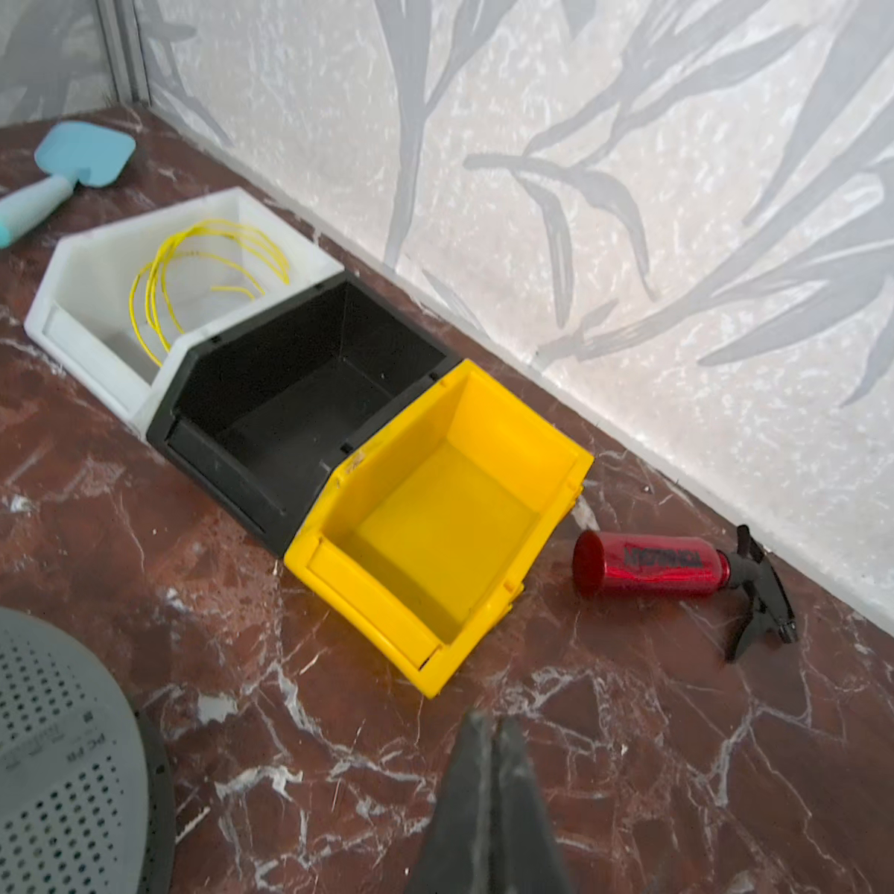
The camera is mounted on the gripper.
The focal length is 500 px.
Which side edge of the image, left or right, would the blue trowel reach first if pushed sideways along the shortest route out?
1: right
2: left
2
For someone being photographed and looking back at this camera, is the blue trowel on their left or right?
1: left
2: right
2
